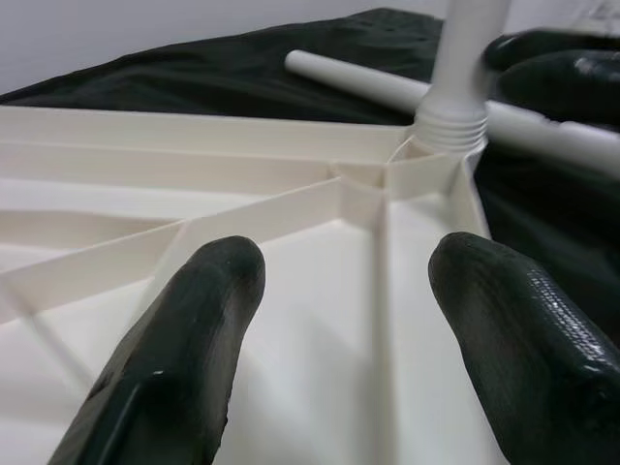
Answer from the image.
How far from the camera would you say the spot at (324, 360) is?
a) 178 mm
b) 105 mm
a)
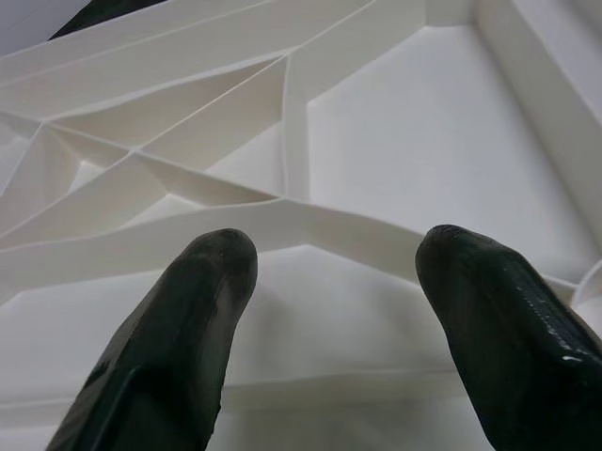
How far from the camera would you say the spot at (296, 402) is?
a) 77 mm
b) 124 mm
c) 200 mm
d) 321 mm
b)
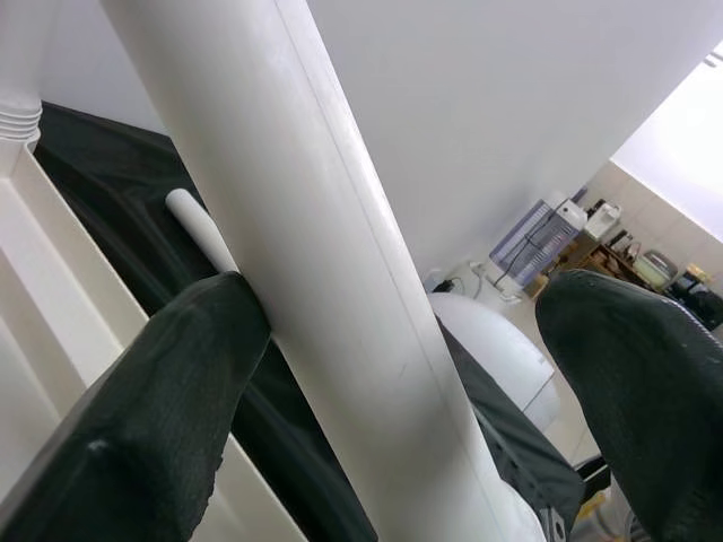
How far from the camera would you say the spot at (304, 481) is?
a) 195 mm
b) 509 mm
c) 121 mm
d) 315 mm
d)
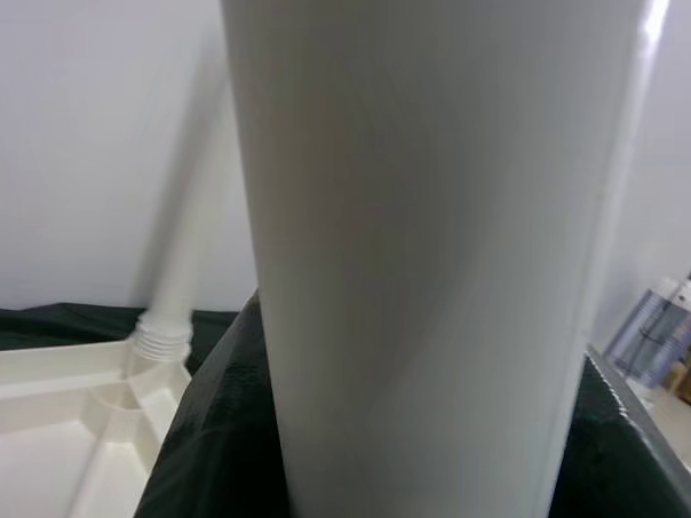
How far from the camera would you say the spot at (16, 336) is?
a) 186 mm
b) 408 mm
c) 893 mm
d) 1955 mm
b)
